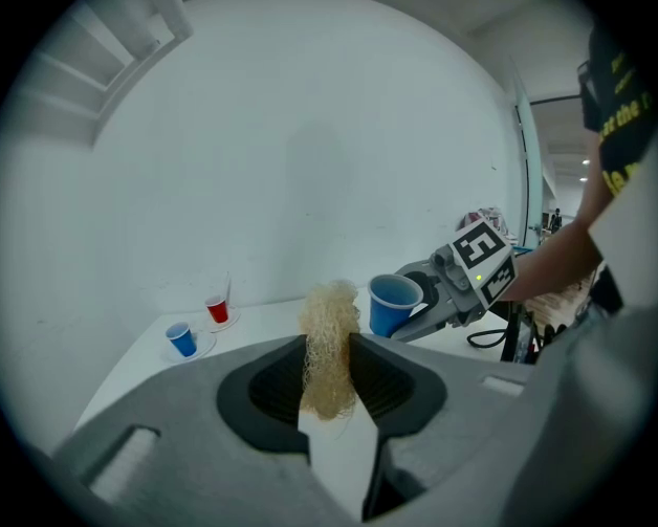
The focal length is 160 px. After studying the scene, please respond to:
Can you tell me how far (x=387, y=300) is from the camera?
0.753 ft

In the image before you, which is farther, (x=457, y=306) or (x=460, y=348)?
(x=460, y=348)

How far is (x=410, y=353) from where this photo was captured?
0.212ft

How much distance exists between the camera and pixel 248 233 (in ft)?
1.622

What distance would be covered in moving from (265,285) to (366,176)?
0.556 meters

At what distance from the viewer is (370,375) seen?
0.076m

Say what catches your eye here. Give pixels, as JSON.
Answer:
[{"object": "cup", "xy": [392, 303]}]

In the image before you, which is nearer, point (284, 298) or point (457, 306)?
point (457, 306)

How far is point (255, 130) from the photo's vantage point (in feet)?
1.290

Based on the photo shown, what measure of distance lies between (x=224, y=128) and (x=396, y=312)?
2.242ft

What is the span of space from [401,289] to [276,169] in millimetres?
504

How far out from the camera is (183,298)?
487mm

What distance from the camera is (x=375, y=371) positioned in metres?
0.072

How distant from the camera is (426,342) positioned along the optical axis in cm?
35.3

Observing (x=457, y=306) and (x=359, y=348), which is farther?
(x=457, y=306)

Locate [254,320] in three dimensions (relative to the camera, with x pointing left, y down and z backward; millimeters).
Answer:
(253, 193, -491)

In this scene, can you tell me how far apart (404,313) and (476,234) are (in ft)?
0.450

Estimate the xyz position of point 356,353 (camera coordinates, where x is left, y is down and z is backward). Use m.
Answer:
(-0.017, 0.056, -0.090)
